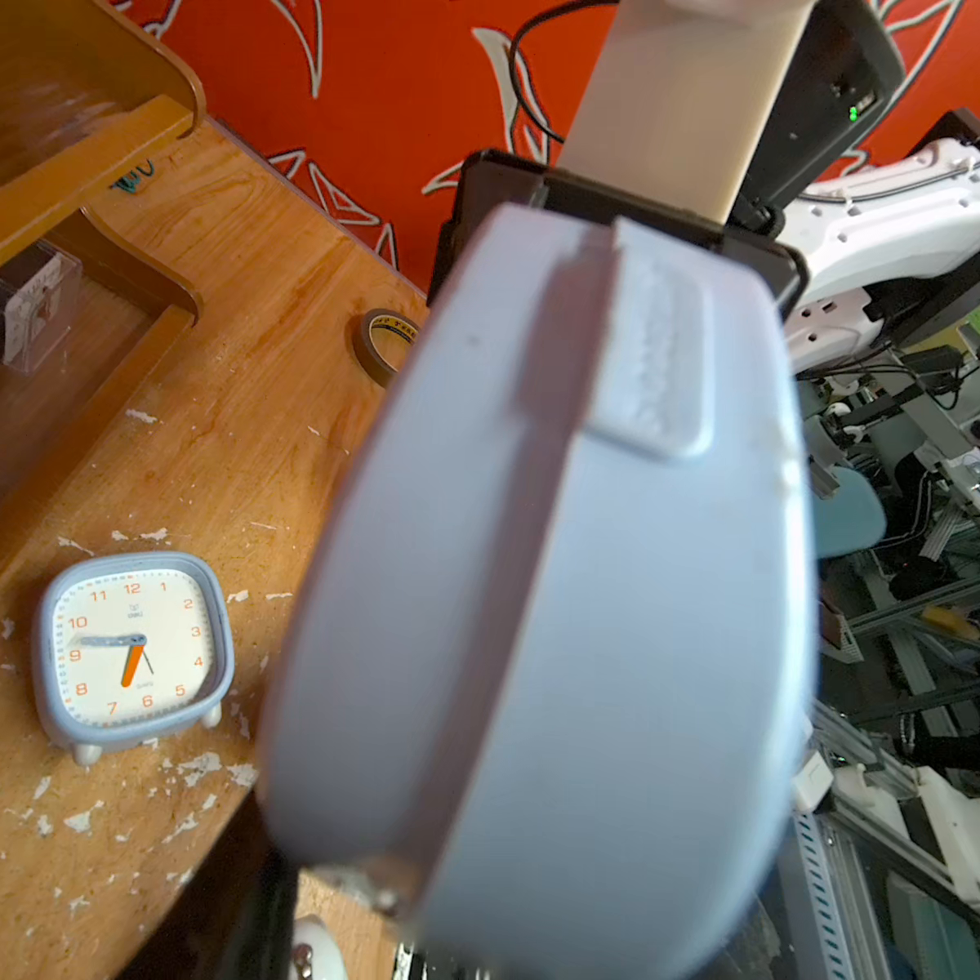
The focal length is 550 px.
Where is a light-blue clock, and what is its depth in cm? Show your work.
Pixel: (131, 638)
Opposite edges: (110, 556), (148, 737)
Size in pixels = √((148 − 110)² + (737 − 556)²) = 185 px
Real size ≈ 9.1 cm
Depth = focal length × real size / size in pixels = 550 × 9.1 / 185 = 27.1 cm
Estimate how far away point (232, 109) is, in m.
0.69
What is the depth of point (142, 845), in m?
0.27
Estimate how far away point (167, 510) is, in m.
0.37
